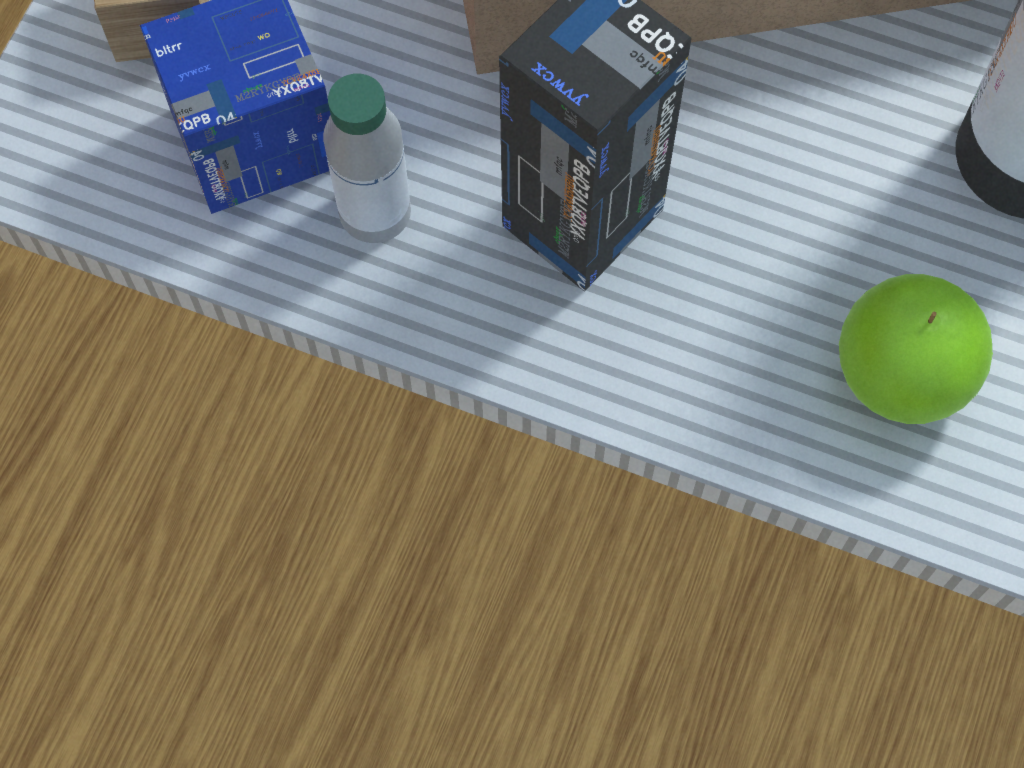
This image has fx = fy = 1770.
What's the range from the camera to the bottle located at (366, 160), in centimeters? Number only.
96.0
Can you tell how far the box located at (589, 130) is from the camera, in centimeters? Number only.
86.7
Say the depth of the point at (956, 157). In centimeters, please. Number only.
106.8
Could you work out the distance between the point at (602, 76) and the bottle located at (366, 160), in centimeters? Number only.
15.4
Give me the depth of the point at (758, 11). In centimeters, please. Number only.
107.9
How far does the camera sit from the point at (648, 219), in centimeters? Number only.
104.4
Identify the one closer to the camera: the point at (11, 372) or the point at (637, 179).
point at (637, 179)
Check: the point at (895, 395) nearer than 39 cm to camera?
nope
